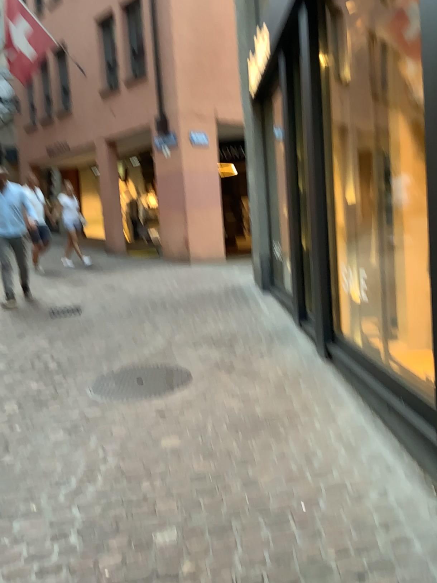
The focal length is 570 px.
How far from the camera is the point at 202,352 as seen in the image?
178 inches

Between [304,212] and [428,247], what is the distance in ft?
6.96

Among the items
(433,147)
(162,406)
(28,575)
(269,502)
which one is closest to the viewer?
(433,147)

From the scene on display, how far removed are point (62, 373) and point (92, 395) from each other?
62 cm

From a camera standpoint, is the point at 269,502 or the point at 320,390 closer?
the point at 269,502

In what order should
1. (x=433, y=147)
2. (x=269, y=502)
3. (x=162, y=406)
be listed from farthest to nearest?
(x=162, y=406) → (x=269, y=502) → (x=433, y=147)

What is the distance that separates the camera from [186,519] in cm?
226

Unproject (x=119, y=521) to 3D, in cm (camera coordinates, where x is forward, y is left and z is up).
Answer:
(229, 39, -90)

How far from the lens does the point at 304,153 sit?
4007 mm

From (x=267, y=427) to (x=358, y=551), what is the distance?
1.10 m

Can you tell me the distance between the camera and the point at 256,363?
4114mm

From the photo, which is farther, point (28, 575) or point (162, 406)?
point (162, 406)

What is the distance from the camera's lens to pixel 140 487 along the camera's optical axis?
2.55 metres

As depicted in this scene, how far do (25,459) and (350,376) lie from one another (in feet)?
6.19

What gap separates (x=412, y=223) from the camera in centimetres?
399

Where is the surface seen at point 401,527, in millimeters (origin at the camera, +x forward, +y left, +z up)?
(2062, -652, -839)

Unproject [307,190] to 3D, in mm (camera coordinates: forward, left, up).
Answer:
(4027, -629, 711)

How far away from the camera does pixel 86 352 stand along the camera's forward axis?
15.8 feet

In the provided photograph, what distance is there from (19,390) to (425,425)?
279 cm

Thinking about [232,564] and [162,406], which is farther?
[162,406]

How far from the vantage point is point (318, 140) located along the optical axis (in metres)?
3.97

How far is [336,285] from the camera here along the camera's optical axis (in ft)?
13.3

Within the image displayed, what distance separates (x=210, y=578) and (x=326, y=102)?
10.2 feet
